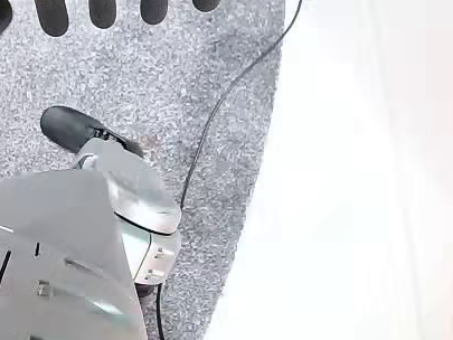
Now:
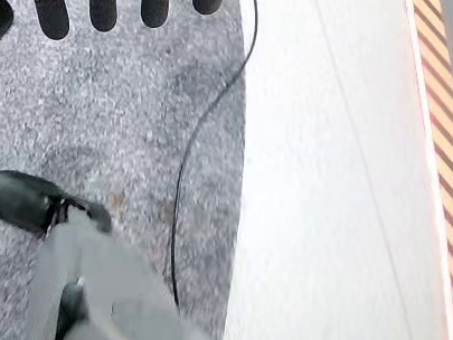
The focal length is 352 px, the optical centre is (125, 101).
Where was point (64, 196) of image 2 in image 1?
[106, 129]
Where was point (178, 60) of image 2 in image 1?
[217, 29]
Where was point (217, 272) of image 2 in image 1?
[232, 213]
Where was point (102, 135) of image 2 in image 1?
[142, 88]
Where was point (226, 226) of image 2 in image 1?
[245, 176]
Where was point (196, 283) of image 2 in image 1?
[212, 218]
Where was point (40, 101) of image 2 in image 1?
[93, 54]
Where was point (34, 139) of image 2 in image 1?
[85, 84]
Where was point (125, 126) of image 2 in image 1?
[163, 82]
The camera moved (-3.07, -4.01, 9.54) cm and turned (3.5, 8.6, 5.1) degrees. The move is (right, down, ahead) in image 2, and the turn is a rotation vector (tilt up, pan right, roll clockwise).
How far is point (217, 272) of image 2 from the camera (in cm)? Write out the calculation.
Same point in image 1: (232, 213)
Lens distortion: small
With the camera's turn undone = (232, 213) rotated by (-3.5, -8.6, -5.1) degrees = (188, 225)
Disparity in y = 225 - 272 = -47 px
Pixels from centre = 225 - 101 = 124 px
Depth = (focal length * move down - pixels from centre * move ahead) / disparity = (352 * (-4.01) - 124 * 9.54) / (-47) = (-1411.52 - 1182.96) / (-47) = -2594.48 / (-47) = 55.2 cm
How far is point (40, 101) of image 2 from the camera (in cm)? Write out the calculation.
Same point in image 1: (93, 54)
Lens distortion: small
With the camera's turn undone = (93, 54) rotated by (-3.5, -8.6, -5.1) degrees = (36, 80)
Disparity in y = 80 - 101 = -21 px
Pixels from centre = 80 - 101 = -21 px
Depth = (focal length * move down - pixels from centre * move ahead) / disparity = (352 * (-4.01) - (-21) * 9.54) / (-21) = (-1411.52 - (-200.34)) / (-21) = -1211.18 / (-21) = 57.7 cm
